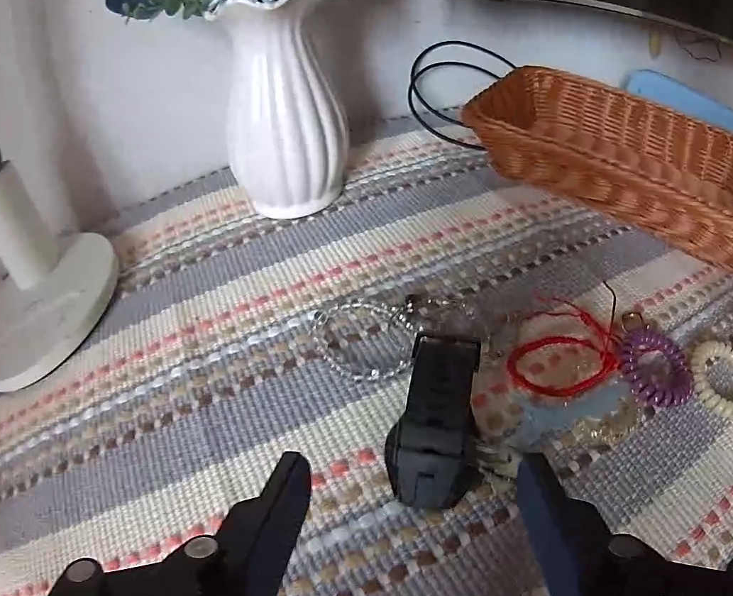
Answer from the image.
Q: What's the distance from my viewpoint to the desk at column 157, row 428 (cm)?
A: It's about 21.4 centimeters away.
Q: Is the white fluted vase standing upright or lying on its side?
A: Standing upright.
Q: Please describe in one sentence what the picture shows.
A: A dark gripper is positioned over a striped woven cloth holding a black watch, several bracelets and coiled hair ties, with a white vase and a brown wicker basket behind them.
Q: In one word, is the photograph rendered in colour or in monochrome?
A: Colour
